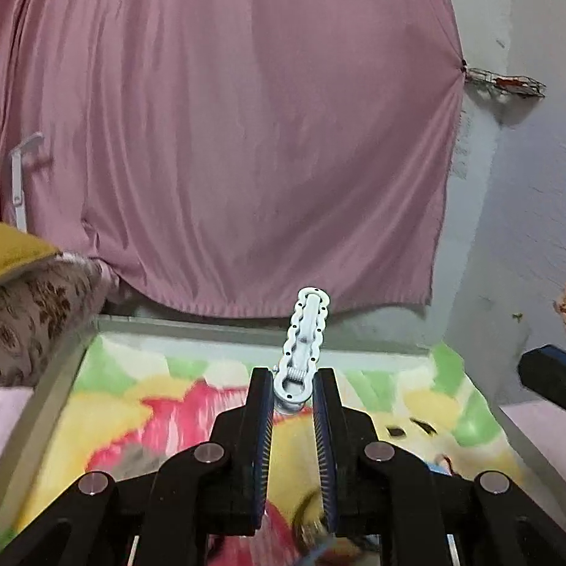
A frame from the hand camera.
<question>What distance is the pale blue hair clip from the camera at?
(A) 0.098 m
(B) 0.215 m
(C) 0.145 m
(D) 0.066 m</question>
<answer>C</answer>
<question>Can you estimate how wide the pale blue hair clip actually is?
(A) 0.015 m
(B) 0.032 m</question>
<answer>A</answer>
